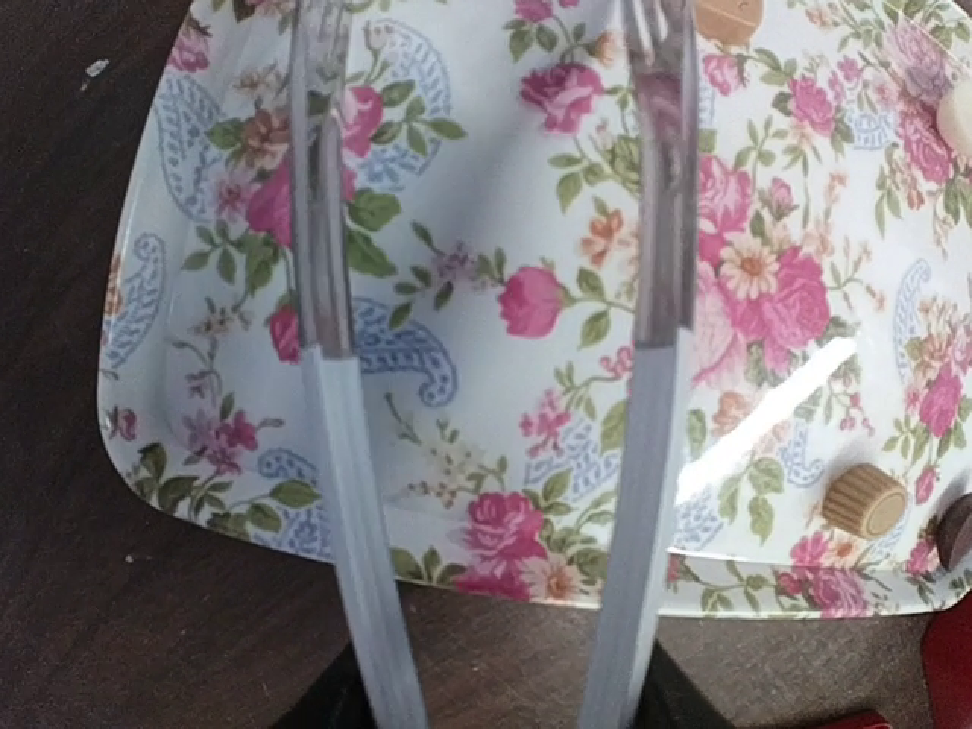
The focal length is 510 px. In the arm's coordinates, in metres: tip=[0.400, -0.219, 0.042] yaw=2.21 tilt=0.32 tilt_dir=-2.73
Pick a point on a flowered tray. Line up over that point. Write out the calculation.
Flowered tray: pixel (491, 145)
Going straight down, the gripper lands at: (499, 605)
Error right in the image ~ -0.002 m
Error up in the image ~ 0.103 m
Image right, in the arm's axes = (cos(yaw), sin(yaw)) = (cos(2.21), sin(2.21)) = (-0.597, 0.803)
Image up, in the arm's axes = (-sin(yaw), cos(yaw)) = (-0.803, -0.597)
Move = error right * image right + error up * image up = -0.002 * (-0.597, 0.803) + 0.103 * (-0.803, -0.597) = (-0.082, -0.063) m
New position = tip + move = (0.400, -0.219) + (-0.082, -0.063) = (0.318, -0.282) m
Distance to move = sqrt((-0.082)**2 + (-0.063)**2) = 0.103 m
Already lined up (within 0.02 m)? 0.103 >= 0.02, so no
